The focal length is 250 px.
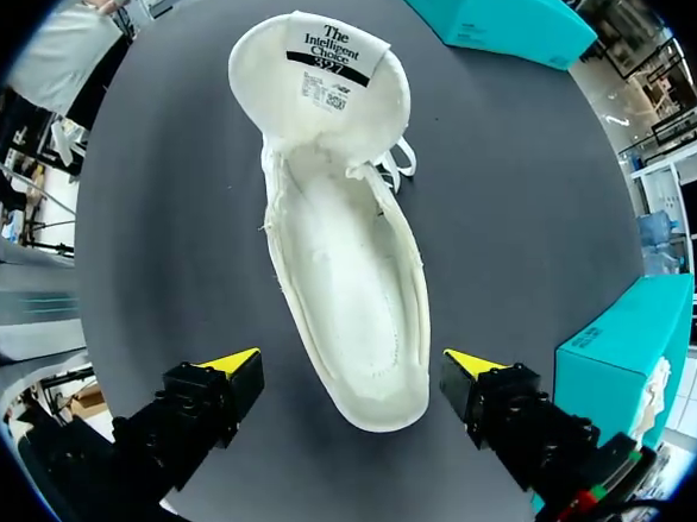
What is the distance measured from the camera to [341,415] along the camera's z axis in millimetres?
207

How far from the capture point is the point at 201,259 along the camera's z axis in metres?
0.218

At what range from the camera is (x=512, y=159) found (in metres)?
0.222

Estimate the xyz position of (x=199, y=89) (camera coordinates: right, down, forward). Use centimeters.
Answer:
(-20.6, -23.5, 23.6)

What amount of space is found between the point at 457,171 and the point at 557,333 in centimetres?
22.0

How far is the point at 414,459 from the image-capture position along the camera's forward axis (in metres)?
0.201

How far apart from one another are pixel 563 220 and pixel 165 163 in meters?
0.486

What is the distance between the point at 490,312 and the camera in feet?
0.692

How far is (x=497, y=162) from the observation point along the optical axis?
222 millimetres

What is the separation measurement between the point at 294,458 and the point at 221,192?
0.291m

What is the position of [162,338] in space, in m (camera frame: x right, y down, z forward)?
(-0.209, 0.086, 0.213)

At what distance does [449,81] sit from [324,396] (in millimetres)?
377

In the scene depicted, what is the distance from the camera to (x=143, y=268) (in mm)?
219

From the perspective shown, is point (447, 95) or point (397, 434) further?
point (447, 95)

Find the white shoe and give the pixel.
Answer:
(349, 268)

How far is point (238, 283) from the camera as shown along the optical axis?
0.216 metres
